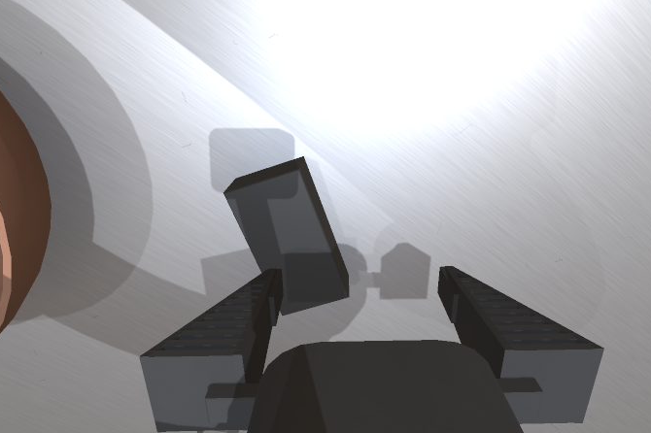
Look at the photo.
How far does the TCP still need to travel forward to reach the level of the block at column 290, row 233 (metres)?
0.030m
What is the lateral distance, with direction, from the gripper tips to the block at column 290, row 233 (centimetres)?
3.6cm left
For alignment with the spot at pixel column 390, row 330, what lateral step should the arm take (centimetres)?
2.4cm right
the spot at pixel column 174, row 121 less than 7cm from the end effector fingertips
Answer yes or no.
no
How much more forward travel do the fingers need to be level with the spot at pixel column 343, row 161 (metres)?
0.054m
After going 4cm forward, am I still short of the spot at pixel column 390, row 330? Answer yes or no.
yes
